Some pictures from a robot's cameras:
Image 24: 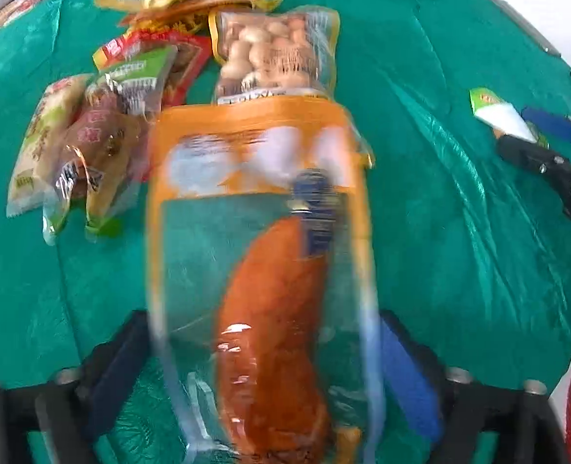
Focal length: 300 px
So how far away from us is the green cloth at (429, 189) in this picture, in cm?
Approx. 16.0 centimetres
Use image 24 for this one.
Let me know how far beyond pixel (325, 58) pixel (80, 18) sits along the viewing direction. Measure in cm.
Approx. 5.2 centimetres
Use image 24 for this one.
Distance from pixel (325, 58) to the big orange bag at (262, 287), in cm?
Approx. 15.4 centimetres
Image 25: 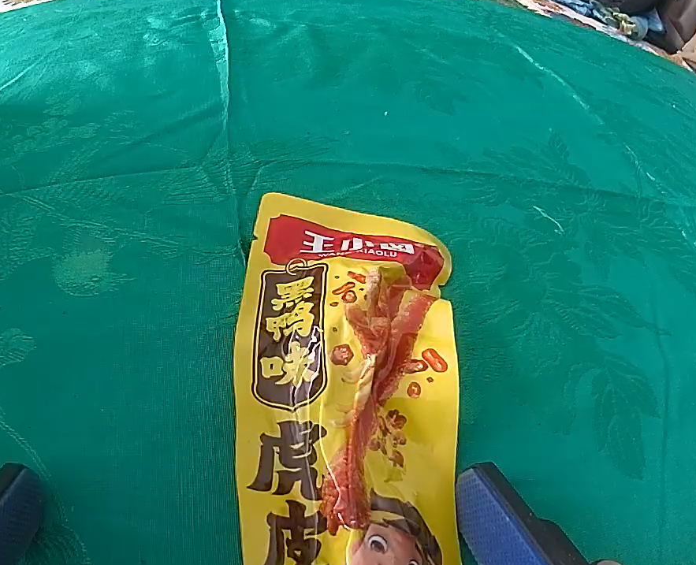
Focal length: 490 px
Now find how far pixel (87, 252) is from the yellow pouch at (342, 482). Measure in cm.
Approx. 10.9 centimetres
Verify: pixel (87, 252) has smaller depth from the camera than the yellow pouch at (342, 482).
No
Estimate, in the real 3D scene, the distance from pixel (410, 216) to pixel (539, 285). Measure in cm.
Approx. 5.3 centimetres
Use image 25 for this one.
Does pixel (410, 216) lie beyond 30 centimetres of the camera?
No
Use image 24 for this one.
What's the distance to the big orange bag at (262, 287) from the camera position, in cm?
Approx. 10.2 centimetres
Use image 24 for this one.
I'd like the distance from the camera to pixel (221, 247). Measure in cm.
Approx. 11.6 centimetres
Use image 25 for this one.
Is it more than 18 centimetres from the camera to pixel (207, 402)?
No
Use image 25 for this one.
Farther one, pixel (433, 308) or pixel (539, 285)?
Pixel (539, 285)
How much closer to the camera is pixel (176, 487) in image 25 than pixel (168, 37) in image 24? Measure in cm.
7.5 centimetres
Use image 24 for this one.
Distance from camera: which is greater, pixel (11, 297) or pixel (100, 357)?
Pixel (11, 297)
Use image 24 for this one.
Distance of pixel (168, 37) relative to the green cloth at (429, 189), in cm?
Approx. 20.5 centimetres
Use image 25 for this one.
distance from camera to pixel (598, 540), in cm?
Approx. 10.7 centimetres
